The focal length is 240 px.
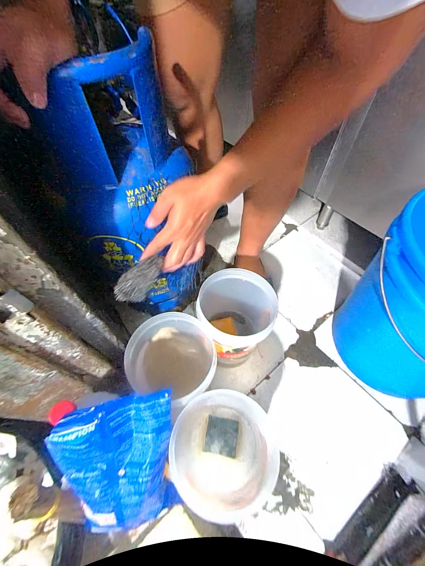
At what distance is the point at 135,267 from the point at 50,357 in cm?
17.4

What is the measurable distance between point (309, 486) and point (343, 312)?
39.2 cm

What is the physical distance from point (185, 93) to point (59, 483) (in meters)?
0.814

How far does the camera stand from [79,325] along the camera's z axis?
0.383 m

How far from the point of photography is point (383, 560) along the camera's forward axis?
40.8cm

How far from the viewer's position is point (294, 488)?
502 mm

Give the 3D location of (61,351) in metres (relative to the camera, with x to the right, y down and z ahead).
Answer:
(-0.221, 0.100, 0.357)

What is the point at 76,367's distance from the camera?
16.14 inches

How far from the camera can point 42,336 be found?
314mm

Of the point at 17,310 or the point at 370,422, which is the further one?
the point at 370,422

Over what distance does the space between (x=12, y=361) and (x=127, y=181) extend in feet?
0.978

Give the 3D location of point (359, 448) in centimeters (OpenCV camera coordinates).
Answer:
(32.6, 36.7, 54.2)

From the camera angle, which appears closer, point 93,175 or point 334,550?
point 93,175

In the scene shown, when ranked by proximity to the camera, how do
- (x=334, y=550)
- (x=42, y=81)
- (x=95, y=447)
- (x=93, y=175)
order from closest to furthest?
(x=42, y=81) < (x=95, y=447) < (x=93, y=175) < (x=334, y=550)

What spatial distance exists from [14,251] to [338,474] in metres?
0.691

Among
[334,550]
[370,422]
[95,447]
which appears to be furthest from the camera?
[370,422]

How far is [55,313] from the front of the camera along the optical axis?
335 mm

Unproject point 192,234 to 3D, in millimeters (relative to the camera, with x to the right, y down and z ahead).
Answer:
(-33, -78, 391)

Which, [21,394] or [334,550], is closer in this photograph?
[21,394]

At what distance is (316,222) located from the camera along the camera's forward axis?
91.9 centimetres

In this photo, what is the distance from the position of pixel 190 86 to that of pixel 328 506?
0.891m

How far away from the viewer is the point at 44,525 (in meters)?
0.532

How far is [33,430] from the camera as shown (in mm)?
621
